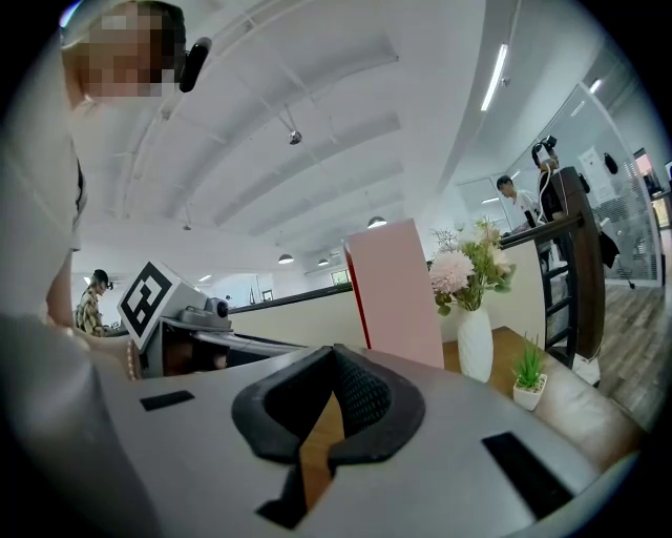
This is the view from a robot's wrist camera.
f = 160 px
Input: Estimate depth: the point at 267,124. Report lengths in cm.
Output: 186.0 centimetres
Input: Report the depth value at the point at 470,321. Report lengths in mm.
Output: 238 millimetres
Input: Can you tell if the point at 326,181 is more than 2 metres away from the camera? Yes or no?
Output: yes
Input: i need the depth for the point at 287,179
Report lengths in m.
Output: 3.286 metres
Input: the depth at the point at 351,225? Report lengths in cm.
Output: 556.0 centimetres
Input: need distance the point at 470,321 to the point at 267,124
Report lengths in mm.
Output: 3113 millimetres
